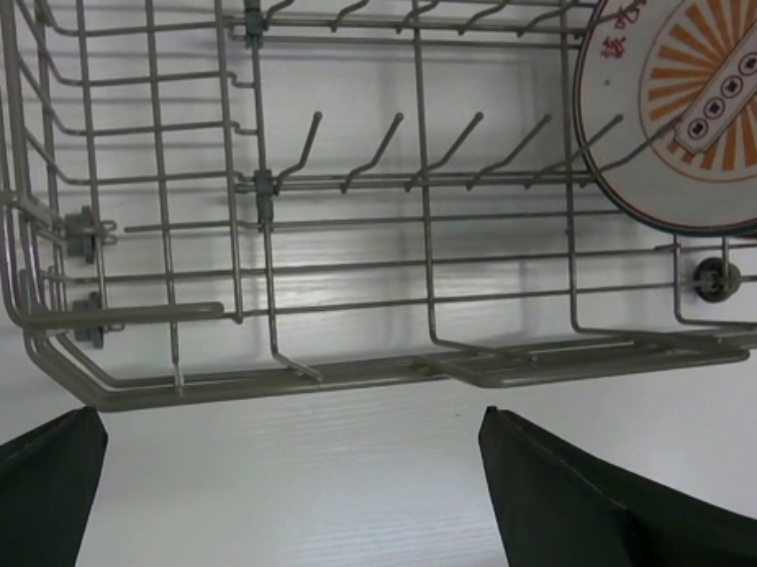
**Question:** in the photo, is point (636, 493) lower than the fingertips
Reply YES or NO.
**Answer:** YES

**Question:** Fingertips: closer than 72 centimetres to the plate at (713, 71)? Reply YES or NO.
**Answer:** YES

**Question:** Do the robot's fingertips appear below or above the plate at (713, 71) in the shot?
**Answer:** below

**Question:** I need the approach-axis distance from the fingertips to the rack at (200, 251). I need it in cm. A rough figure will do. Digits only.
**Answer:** 23

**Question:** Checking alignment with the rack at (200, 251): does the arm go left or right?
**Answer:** left

